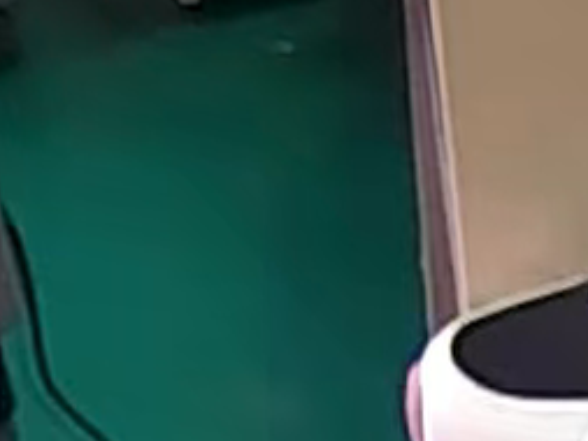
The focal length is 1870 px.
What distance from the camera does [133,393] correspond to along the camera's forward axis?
1964mm

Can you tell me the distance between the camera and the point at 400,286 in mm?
2000

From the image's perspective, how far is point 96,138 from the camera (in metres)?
2.132

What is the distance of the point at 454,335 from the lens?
50.8 centimetres

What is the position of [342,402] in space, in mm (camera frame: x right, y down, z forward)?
(50, 188, 1922)

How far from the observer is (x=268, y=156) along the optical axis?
2089 millimetres

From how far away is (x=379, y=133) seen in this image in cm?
209.8

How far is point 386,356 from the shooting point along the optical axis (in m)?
1.950

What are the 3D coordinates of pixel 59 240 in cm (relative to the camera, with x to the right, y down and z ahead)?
(-24.7, 2.1, 202.1)

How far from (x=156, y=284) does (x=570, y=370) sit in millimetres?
1530

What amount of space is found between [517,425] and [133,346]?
150.7cm

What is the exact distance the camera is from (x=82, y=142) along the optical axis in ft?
7.003

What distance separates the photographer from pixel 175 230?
204.3 centimetres

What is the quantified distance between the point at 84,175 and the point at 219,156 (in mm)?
148

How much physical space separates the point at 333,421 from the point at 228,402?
0.362ft

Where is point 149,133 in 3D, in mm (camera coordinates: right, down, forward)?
(-161, -98, 2143)

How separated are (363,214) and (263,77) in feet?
0.769
